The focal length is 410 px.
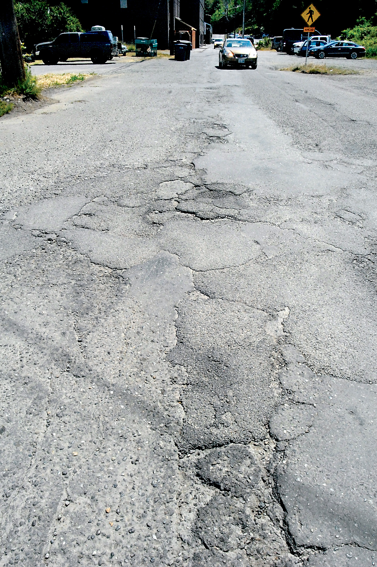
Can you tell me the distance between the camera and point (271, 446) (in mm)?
2195

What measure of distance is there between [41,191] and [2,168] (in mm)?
1314

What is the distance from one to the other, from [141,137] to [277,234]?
442cm

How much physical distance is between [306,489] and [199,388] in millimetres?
820

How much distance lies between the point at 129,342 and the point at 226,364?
718mm

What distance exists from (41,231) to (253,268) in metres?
2.26

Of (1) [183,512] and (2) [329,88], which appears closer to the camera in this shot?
(1) [183,512]

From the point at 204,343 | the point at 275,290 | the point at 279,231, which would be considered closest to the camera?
the point at 204,343

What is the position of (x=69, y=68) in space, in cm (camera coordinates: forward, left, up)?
(2272, 661, 1199)

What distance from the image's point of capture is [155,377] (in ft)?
8.59

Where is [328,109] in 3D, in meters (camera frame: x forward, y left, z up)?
(10.83, -3.71, 4.61)

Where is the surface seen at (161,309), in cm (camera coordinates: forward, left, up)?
(321, 21, -21)

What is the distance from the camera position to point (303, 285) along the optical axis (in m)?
3.58

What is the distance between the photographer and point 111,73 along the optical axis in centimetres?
1941

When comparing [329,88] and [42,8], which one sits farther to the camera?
[42,8]

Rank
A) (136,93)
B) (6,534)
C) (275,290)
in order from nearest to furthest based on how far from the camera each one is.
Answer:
(6,534), (275,290), (136,93)

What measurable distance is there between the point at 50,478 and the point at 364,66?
30685mm

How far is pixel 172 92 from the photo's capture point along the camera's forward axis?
43.1 feet

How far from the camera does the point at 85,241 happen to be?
4164mm

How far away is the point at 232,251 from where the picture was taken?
4.03m

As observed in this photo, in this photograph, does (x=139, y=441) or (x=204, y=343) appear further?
(x=204, y=343)

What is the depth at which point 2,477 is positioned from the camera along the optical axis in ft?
6.68

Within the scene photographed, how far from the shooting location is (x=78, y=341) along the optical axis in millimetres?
2910
